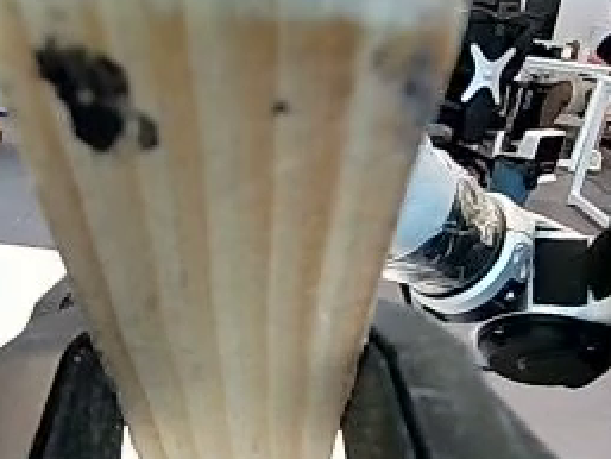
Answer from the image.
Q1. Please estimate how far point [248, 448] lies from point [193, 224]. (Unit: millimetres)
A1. 40 millimetres.

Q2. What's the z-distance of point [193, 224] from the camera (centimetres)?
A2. 6.2 centimetres.

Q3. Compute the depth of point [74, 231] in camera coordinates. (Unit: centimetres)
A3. 6.2 centimetres.

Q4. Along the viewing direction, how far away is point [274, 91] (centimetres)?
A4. 5.5 centimetres.

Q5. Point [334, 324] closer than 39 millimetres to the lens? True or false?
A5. False.

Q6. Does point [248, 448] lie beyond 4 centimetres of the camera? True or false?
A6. True.

